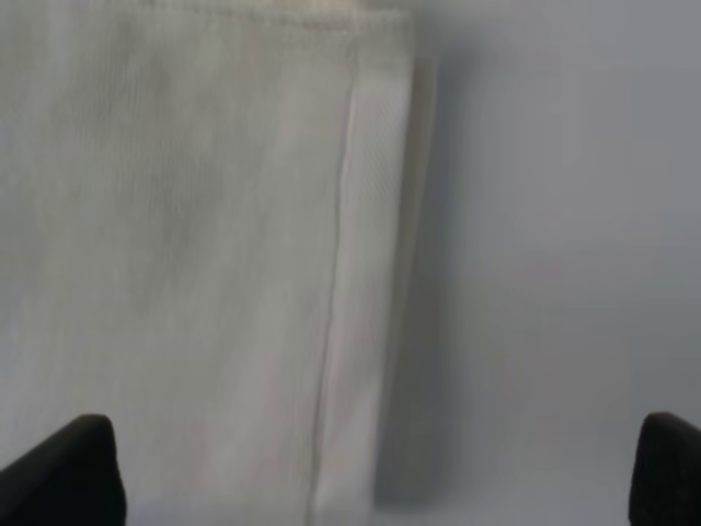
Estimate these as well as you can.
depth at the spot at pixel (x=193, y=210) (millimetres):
212
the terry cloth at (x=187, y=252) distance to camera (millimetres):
213
